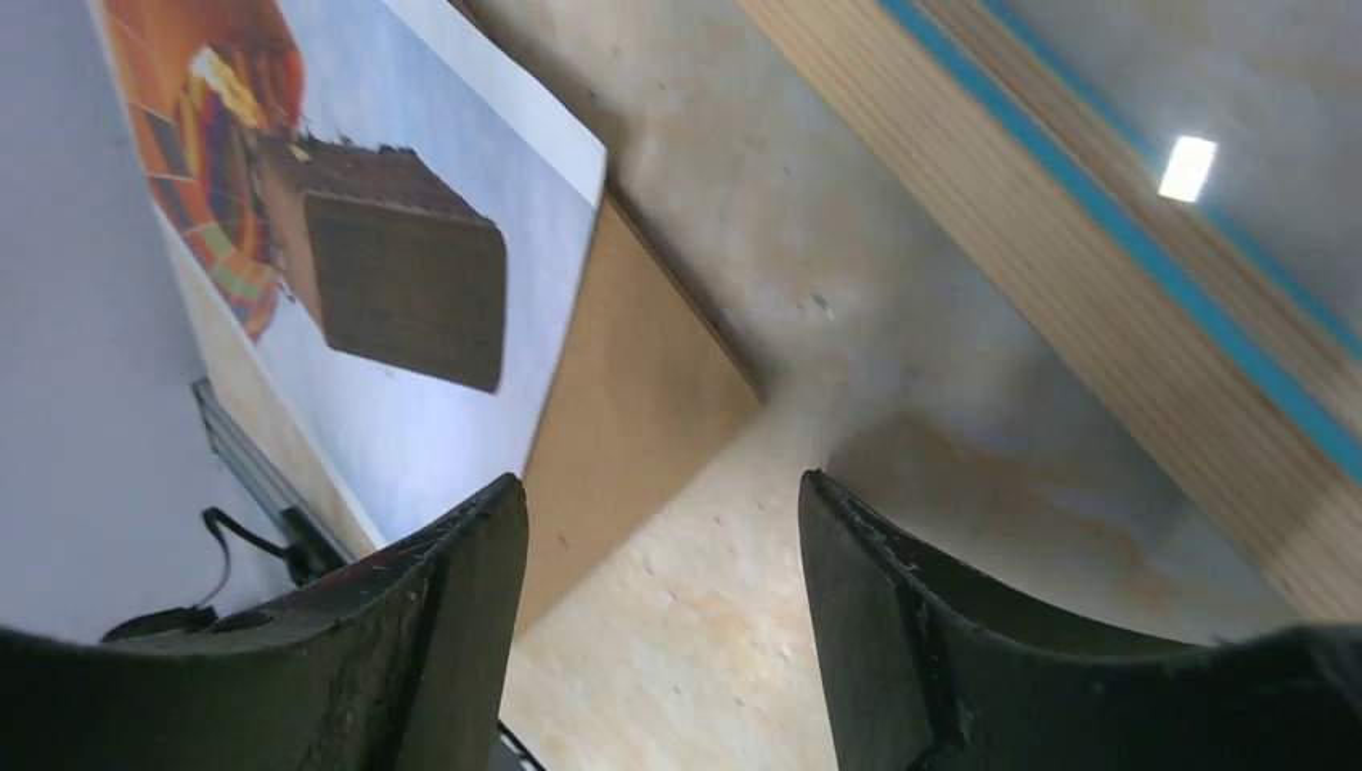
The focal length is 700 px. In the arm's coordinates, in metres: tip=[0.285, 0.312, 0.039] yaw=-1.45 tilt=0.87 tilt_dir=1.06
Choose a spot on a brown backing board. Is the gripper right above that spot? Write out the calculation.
Brown backing board: pixel (1235, 453)
Going straight down, the gripper lands at: (726, 452)
Error right in the image ≈ 0.090 m
Error up in the image ≈ 0.039 m
Image right, in the arm's axes = (cos(yaw), sin(yaw)) = (cos(-1.45), sin(-1.45)) = (0.121, -0.993)
Image up, in the arm's axes = (-sin(yaw), cos(yaw)) = (0.993, 0.121)
Move = error right * image right + error up * image up = 0.090 * (0.121, -0.993) + 0.039 * (0.993, 0.121) = (0.050, -0.085) m
Goal = tip + move = (0.285, 0.312) + (0.050, -0.085) = (0.335, 0.227) m
Length of the move = sqrt(0.050^2 + (-0.085)^2) = 0.099 m
Lined up (within 0.02 m)? 0.099 >= 0.02, so no
